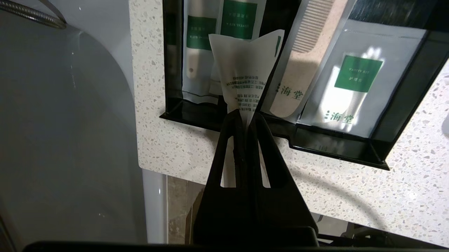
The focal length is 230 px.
Width-wise, the green label at <360, 68> comes in at 28 millimetres.
